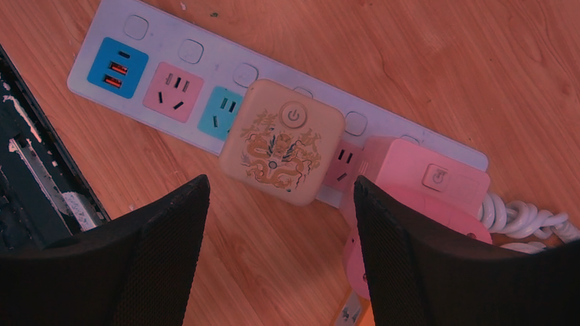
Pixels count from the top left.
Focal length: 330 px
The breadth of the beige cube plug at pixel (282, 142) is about 5.5 cm.
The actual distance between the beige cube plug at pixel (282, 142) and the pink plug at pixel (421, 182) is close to 7.7 cm.
